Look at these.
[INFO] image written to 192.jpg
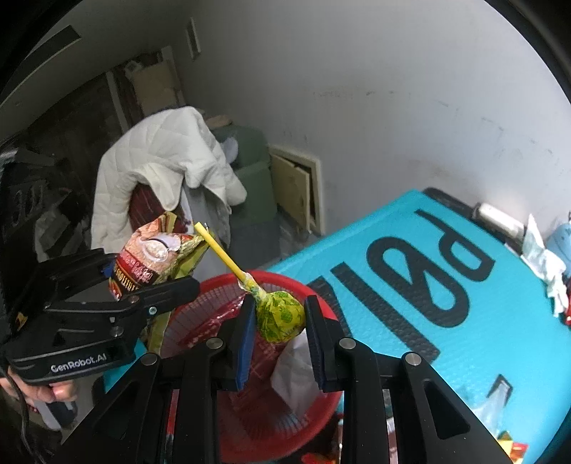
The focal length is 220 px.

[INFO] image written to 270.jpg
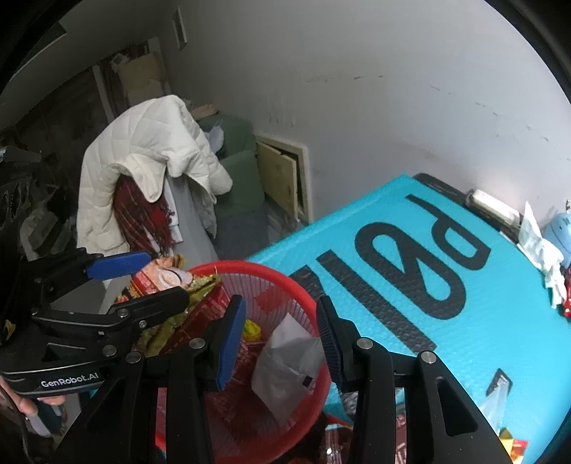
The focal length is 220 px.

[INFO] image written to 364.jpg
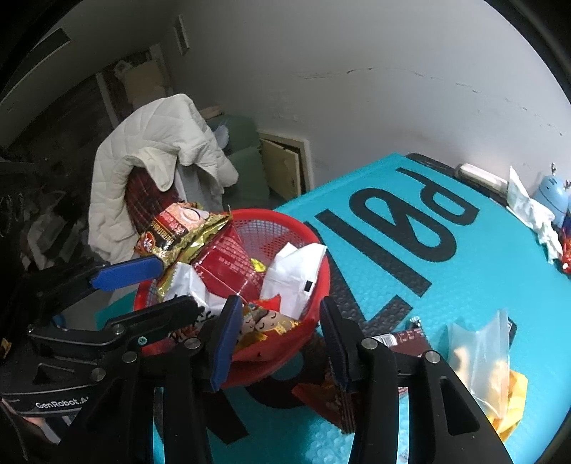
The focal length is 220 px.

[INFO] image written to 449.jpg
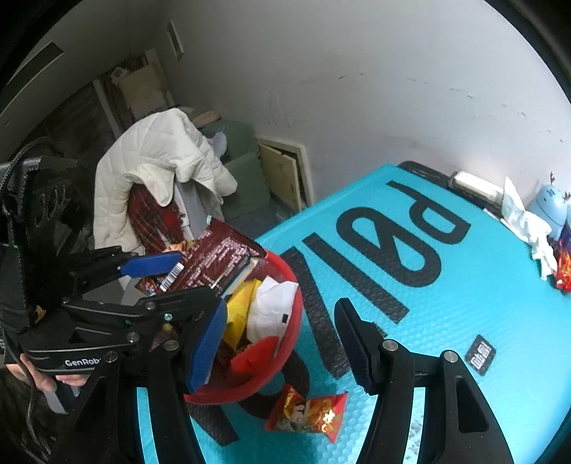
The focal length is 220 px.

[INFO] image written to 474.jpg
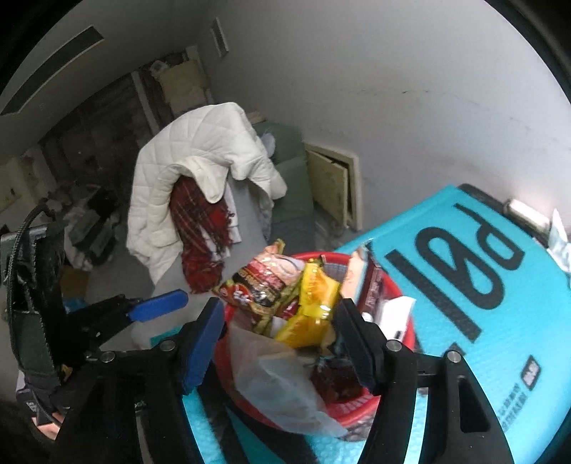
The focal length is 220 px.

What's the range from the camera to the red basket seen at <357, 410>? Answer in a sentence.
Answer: It's about 115 mm away.
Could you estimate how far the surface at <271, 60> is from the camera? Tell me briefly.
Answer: Approximately 872 mm.
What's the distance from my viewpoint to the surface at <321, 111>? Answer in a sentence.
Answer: I'd say 795 mm.
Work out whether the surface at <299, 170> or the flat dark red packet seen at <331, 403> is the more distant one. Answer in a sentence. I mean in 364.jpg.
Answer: The surface at <299, 170>, it's more distant.
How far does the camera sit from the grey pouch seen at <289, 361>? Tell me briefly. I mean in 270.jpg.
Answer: Somewhere near 132 mm.
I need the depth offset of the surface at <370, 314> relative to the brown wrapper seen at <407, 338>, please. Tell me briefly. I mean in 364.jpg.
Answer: By about 55 mm.
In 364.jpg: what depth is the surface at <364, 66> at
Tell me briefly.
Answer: Roughly 398 mm.
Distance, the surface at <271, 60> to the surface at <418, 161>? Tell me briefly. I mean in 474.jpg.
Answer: About 937 mm apart.
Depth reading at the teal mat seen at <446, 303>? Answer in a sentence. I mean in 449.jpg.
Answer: That's 193 mm.
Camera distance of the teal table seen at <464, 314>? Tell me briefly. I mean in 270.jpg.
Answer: Estimated at 173 mm.
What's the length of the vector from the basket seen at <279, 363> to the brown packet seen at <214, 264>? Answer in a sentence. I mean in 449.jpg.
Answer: I'd say 91 mm.
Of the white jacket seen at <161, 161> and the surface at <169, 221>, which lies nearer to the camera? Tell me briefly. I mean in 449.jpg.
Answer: Looks like the white jacket seen at <161, 161>.
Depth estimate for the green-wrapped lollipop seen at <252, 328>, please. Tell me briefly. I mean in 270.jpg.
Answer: About 188 mm.
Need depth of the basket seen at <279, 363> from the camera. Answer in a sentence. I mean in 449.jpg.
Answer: The depth is 152 mm.
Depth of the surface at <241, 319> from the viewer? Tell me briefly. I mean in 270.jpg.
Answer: Estimated at 103 mm.
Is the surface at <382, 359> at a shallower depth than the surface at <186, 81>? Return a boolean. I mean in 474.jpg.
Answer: True
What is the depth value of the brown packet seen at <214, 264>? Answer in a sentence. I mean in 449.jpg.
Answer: I'd say 164 mm.
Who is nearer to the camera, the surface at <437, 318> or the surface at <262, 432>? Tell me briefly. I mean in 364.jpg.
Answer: The surface at <262, 432>, by the look of it.
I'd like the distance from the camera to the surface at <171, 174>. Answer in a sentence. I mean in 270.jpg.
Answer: The depth is 456 mm.
